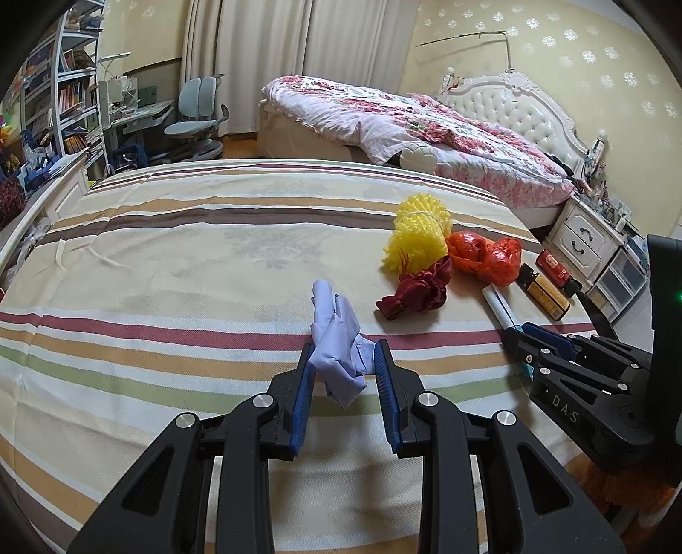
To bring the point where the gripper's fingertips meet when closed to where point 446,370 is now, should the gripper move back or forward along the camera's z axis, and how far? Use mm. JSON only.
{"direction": "forward", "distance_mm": 25}

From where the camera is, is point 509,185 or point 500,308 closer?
point 500,308

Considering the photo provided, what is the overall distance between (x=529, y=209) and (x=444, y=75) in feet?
7.651

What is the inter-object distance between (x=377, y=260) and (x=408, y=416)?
0.162 meters

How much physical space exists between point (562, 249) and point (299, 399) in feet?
6.980

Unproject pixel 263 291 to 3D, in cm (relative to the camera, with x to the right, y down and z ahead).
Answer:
(-5.8, 0.4, 18.1)

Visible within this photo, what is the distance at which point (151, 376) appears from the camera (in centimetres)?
12.0

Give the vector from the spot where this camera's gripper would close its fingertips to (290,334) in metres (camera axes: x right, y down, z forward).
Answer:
(-0.034, -0.005, 0.029)

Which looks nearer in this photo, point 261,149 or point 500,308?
point 500,308

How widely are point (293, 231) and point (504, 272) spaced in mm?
197

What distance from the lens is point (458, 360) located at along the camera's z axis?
16.2cm

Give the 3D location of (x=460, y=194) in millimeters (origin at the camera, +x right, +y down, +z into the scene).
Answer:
(186, -148, 375)

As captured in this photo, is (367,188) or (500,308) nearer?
(500,308)

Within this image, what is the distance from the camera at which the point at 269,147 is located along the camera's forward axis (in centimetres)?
176.2

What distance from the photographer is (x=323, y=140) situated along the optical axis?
87.1 cm

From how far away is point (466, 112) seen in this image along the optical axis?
207.5 centimetres

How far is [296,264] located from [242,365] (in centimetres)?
9.3

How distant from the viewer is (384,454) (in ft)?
0.377

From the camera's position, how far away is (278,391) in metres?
0.086

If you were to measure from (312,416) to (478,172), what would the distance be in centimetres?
88.4

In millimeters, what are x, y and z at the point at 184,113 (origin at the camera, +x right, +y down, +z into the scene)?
(-1422, -1539, 1614)

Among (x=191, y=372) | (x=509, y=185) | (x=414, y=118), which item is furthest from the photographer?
(x=509, y=185)

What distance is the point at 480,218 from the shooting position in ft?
1.072

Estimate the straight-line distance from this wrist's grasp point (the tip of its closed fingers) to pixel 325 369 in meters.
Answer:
0.034

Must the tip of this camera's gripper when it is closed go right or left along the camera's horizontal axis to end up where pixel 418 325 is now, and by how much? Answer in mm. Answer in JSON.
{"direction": "right", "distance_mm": 52}

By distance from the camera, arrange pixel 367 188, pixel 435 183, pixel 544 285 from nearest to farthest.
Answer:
1. pixel 544 285
2. pixel 367 188
3. pixel 435 183

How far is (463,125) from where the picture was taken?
120.4cm
